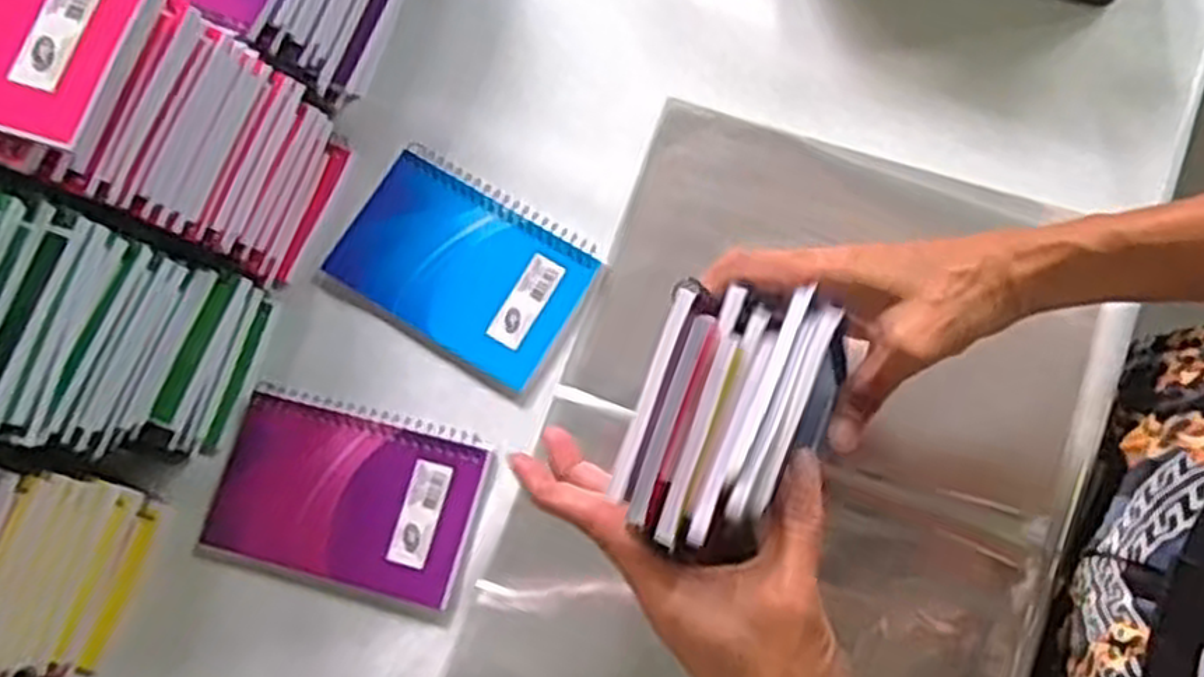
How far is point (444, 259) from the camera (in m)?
0.524
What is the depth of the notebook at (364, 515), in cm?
49.9
